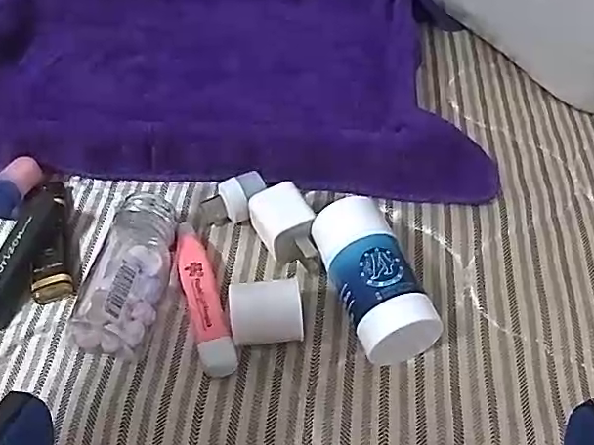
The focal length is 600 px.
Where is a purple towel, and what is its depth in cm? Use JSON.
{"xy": [187, 66], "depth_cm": 40.5}
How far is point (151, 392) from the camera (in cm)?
25.7
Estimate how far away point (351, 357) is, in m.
0.27
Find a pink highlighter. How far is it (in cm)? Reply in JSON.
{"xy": [202, 296], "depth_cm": 27.7}
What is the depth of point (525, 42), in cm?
37.6
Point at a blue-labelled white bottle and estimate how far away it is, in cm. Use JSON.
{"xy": [398, 322], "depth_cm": 24.4}
